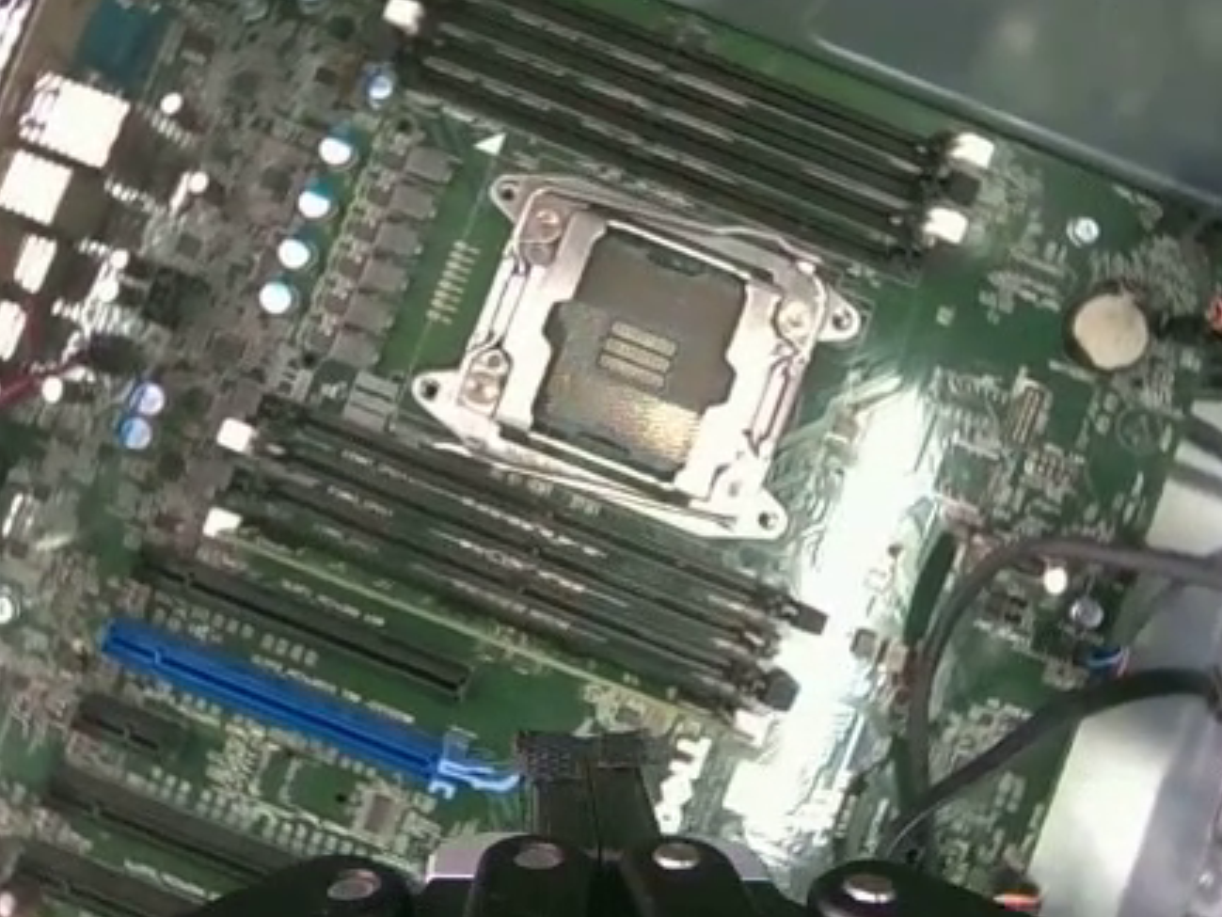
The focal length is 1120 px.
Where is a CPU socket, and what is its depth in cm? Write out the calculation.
Location: (639, 348)
Edge pixels: (489, 300), (793, 404)
Apparent span = √((793 - 489)² + (404 - 300)²) = 321 px
Physical span ≈ 8.4 cm
Depth = focal length × physical span / apparent span = 1120 × 8.4 / 321 = 29.3 cm
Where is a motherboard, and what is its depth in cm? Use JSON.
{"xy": [571, 362], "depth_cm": 29.2}
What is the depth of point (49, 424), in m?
0.292
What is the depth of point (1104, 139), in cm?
28.6
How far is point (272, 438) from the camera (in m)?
0.286
